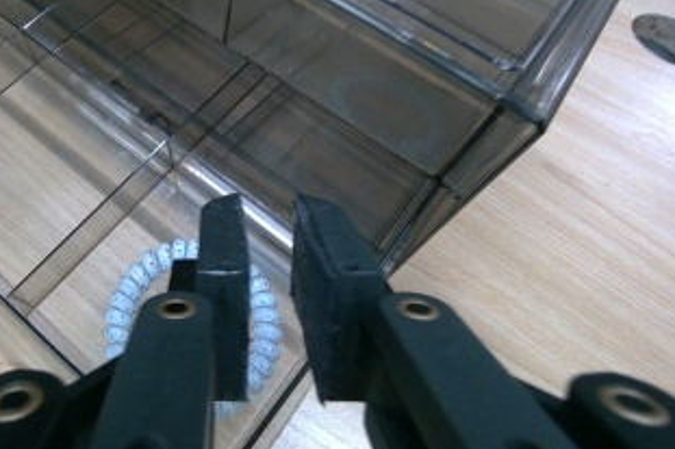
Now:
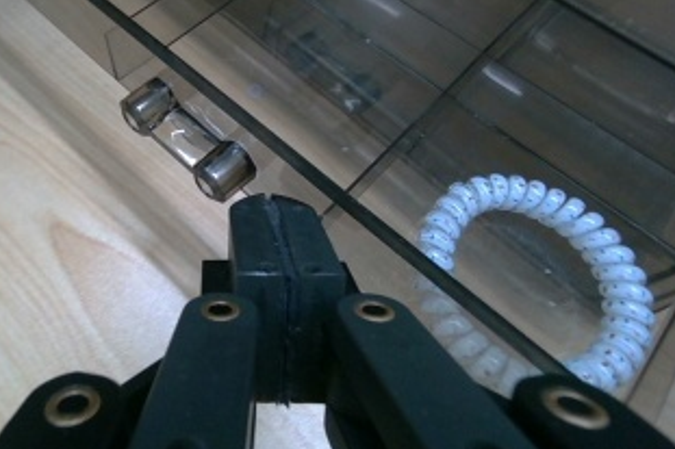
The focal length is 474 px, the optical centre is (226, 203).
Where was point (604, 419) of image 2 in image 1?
on the gripper
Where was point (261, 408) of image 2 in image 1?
hidden
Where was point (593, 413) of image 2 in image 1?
on the gripper
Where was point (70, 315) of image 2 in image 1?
out of view
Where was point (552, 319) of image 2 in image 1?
hidden
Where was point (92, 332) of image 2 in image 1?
out of view
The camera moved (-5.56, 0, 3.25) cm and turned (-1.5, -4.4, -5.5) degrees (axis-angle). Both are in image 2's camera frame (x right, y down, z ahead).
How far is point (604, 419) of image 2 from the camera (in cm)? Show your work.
Match in image 1: it moves with the camera, so can't triangulate
Depth by eye ≈ 5.1 cm
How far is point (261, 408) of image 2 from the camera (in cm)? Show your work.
Match in image 1: hidden, so can't triangulate
Depth by eye ≈ 11.8 cm
